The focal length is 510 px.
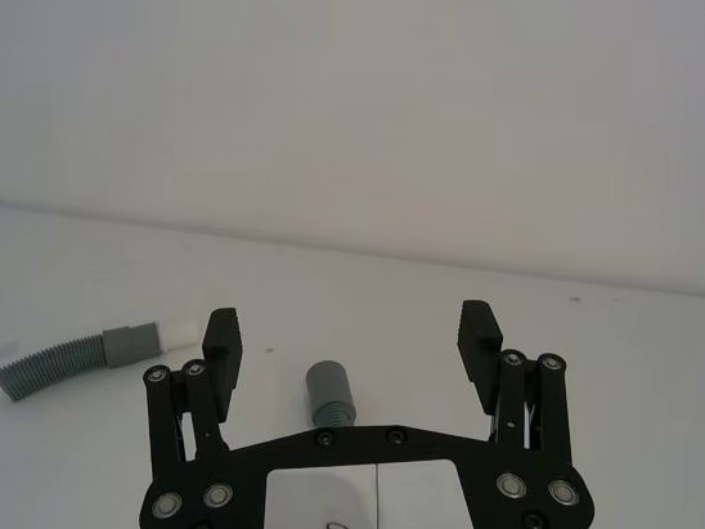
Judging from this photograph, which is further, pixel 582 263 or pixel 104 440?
pixel 582 263

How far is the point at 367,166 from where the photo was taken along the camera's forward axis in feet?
1.499

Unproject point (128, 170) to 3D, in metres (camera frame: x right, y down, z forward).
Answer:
(-0.229, -0.096, 0.504)

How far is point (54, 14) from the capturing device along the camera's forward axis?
0.421m

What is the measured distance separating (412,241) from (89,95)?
0.336 m

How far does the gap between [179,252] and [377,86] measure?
24.4cm

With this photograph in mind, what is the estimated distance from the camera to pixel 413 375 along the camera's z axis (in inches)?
14.57

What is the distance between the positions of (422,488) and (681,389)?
32.1 cm

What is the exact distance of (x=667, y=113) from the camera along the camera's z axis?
0.387 m

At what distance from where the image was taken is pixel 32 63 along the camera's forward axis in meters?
0.450

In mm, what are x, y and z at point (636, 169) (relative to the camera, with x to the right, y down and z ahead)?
(227, -76, 416)

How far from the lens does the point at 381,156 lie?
1.472 ft

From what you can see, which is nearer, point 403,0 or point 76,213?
point 403,0

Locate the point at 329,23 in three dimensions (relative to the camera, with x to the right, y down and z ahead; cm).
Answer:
(-1.8, -18.7, 39.2)

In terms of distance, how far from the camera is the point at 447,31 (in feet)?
1.249

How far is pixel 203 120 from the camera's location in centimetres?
45.9

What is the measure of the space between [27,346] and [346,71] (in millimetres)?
328

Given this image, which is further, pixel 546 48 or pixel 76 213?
pixel 76 213

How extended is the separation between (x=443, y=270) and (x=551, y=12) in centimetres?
22.4

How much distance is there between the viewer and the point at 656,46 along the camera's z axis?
14.32 inches

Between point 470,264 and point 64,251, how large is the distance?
39.6 centimetres
